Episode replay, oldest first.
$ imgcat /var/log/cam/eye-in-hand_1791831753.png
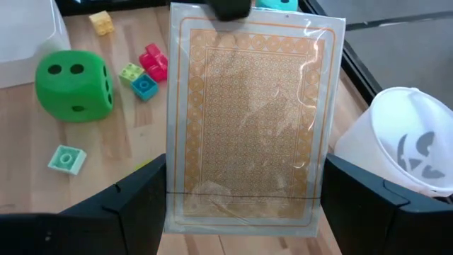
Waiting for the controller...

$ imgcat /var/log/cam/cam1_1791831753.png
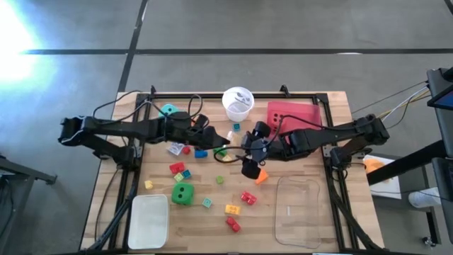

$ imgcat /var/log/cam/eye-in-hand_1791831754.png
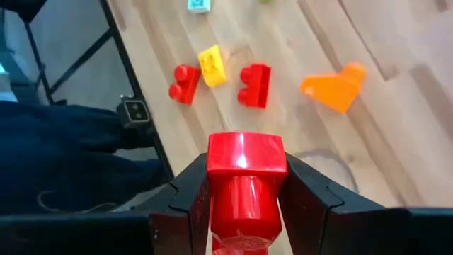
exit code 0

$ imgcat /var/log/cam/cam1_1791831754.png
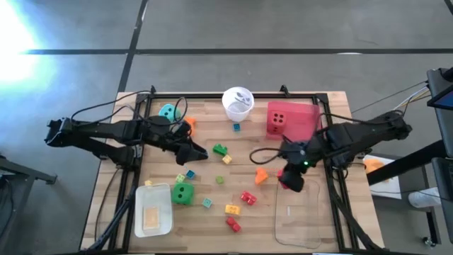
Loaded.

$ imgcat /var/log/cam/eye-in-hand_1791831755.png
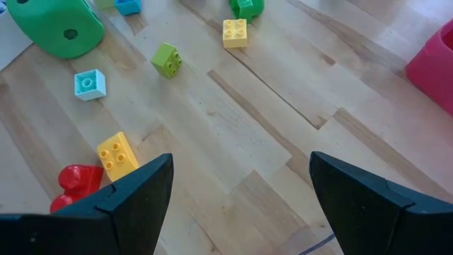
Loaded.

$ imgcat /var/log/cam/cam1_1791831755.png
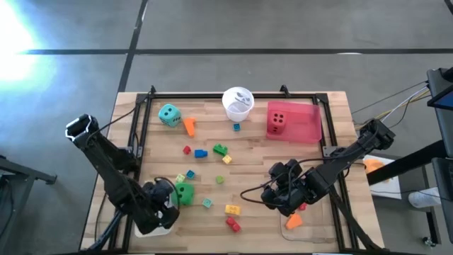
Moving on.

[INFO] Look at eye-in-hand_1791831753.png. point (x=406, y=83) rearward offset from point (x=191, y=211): 167.6 centimetres
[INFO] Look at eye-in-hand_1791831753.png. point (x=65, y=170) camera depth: 30.5 centimetres
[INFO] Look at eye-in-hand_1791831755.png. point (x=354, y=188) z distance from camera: 7.7 centimetres
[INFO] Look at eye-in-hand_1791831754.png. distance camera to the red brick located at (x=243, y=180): 8.4 centimetres
